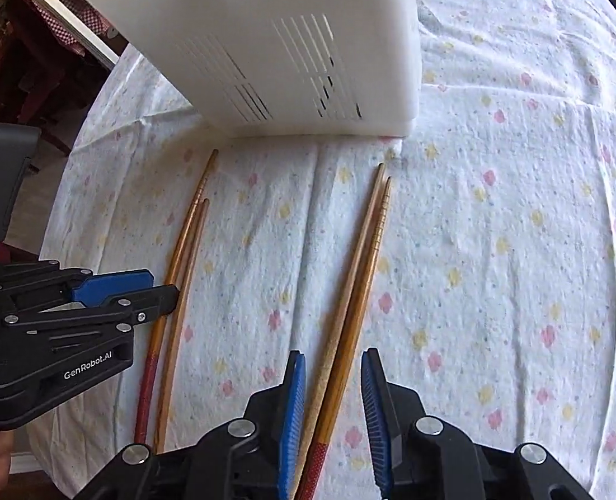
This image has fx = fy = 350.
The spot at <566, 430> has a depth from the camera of 0.119 metres.
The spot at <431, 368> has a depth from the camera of 0.154 metres.
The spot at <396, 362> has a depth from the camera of 0.161 metres.
